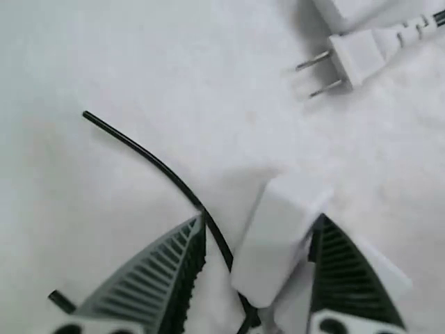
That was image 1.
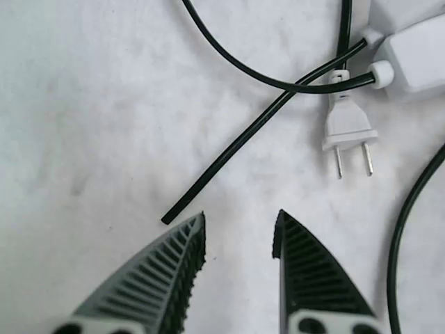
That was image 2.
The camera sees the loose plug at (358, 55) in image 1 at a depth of 11.7 centimetres.
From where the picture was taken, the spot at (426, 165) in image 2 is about 13.3 centimetres away.
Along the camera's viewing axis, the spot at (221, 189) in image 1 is 14.0 centimetres out.
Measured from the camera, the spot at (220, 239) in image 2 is 14.1 centimetres away.
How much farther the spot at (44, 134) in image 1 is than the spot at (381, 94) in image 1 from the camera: 2.7 centimetres.
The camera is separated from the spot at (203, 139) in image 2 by 14.4 centimetres.
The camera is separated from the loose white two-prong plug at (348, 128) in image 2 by 12.8 centimetres.
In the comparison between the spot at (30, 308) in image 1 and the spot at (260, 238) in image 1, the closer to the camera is the spot at (260, 238) in image 1.
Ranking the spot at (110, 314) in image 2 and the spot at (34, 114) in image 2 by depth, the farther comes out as the spot at (34, 114) in image 2.
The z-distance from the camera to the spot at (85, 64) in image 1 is 14.5 centimetres.
